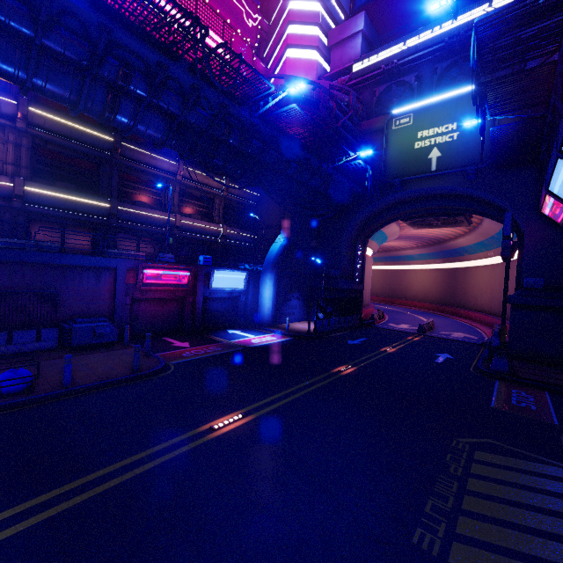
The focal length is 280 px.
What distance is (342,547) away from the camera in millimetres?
4652

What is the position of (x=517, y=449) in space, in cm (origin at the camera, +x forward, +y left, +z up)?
(787, -660, -471)

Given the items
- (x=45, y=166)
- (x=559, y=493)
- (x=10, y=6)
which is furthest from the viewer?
(x=45, y=166)

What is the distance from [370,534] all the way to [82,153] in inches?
994

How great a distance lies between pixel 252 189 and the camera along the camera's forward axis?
102 feet

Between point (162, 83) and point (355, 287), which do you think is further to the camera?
point (355, 287)

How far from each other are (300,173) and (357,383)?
1349cm

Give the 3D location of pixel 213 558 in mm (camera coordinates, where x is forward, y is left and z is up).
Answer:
(4344, 1052, -4269)

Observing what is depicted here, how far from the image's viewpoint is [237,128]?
15469mm

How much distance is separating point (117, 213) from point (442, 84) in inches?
1125

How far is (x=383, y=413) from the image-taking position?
9.59 m

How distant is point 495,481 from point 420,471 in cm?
165

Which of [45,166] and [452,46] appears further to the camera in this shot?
[452,46]

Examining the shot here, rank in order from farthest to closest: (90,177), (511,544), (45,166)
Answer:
(90,177), (45,166), (511,544)

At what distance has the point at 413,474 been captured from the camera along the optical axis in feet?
21.5

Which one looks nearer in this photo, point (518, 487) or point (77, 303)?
point (518, 487)

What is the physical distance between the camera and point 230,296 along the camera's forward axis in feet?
77.4

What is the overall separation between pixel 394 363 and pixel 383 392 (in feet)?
15.7

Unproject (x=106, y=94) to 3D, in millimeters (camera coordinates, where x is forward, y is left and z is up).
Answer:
(11156, 6955, 7408)

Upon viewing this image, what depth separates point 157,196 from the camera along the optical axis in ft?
79.1

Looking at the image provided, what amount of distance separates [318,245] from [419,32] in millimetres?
19592

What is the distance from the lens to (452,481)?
6.41 meters

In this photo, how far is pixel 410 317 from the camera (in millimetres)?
39250
